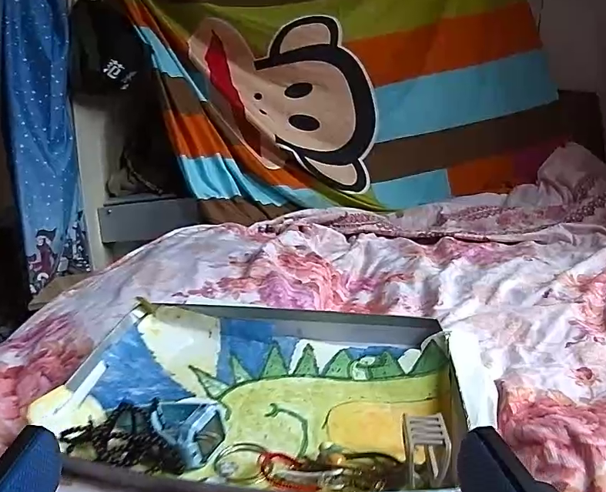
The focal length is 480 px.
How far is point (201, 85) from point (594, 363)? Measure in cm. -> around 145.3 cm
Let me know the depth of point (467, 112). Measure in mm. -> around 1631 mm
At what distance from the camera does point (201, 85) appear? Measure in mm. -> around 1548 mm
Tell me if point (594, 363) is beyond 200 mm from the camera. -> yes
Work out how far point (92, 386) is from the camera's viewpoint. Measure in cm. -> around 41.8 cm
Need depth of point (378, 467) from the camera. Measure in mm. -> around 335 mm
